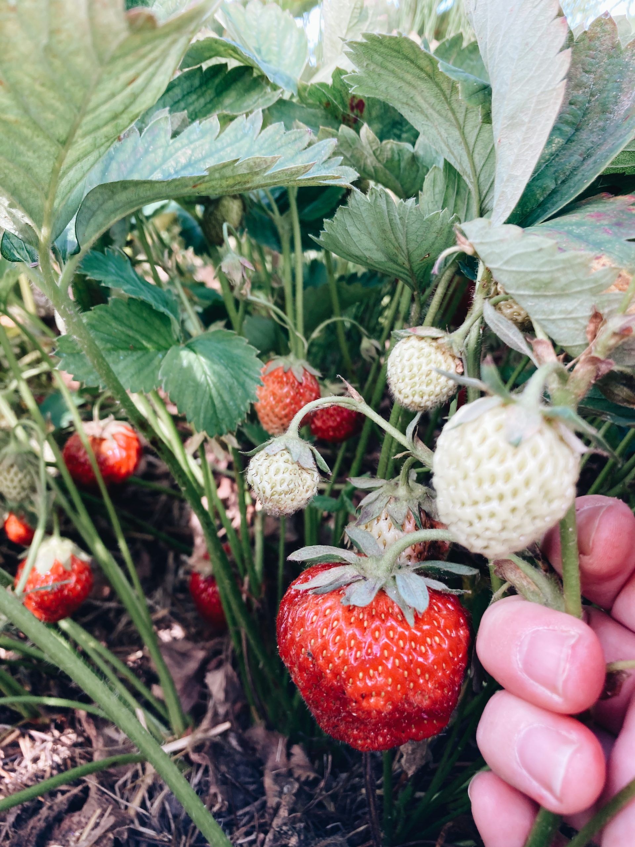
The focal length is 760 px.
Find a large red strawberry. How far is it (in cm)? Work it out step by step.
Pixel: (372, 653)
Edges: (289, 587), (450, 714)
Apparent size = sqrt((450 - 289)^2 + (714 - 587)^2) = 205 px
Real size ≈ 4.7 cm
Distance from the camera = focal length * real size / apparent size = 760 * 4.7 / 205 = 17.4 cm
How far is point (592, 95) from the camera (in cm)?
15.8
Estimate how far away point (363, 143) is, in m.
0.20
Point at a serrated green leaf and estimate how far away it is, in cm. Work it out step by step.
Pixel: (202, 167)
Edges: (91, 185), (334, 144)
Apparent size = sqrt((334 - 91)^2 + (185 - 144)^2) = 246 px
Real size ≈ 5.5 cm
Distance from the camera = focal length * real size / apparent size = 760 * 5.5 / 246 = 17.0 cm
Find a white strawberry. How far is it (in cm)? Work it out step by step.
Pixel: (503, 475)
Edges: (476, 551), (527, 406)
Apparent size = sqrt((527 - 476)^2 + (551 - 406)^2) = 154 px
Real size ≈ 2.5 cm
Distance from the camera = focal length * real size / apparent size = 760 * 2.5 / 154 = 12.3 cm
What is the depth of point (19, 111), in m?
0.14
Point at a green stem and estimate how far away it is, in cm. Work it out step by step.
Pixel: (297, 259)
Edges: (294, 188), (301, 334)
Apparent size = sqrt((301 - 294)^2 + (334 - 188)^2) = 146 px
Real size ≈ 4.5 cm
Distance from the camera = focal length * real size / apparent size = 760 * 4.5 / 146 = 23.4 cm
